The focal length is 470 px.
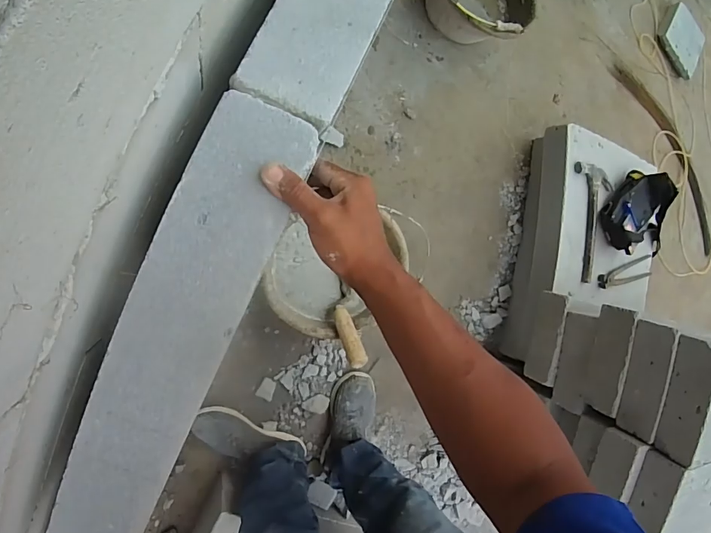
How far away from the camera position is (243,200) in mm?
392

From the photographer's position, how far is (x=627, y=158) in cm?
108.8

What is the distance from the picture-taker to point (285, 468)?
94.3 cm

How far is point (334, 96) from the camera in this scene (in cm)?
41.2

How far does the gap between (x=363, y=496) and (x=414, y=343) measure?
0.541 m

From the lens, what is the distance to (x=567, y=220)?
3.367 ft

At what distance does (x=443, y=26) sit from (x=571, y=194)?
520mm

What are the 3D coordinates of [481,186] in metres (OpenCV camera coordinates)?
(0.332, -0.210, 1.169)

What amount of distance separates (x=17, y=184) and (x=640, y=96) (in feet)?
5.877

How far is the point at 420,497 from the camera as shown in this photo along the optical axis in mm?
702

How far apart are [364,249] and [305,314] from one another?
546 millimetres

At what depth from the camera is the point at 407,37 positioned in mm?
1093

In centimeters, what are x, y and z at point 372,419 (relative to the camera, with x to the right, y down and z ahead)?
(4.9, 37.0, 109.4)

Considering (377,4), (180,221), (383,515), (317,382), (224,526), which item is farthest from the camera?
(317,382)

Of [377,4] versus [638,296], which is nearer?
[377,4]

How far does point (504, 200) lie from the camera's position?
1.191 m

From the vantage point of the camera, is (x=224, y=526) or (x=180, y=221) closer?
(x=180, y=221)

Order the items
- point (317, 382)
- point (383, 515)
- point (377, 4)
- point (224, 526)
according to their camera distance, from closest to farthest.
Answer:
point (377, 4) < point (383, 515) < point (224, 526) < point (317, 382)

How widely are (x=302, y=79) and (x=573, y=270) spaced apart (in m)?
0.876

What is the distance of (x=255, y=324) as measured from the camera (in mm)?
1020

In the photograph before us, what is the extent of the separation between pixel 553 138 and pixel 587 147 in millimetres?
92

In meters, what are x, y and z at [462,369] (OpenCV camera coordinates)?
(0.086, 0.078, 0.352)

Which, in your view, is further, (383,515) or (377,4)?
(383,515)
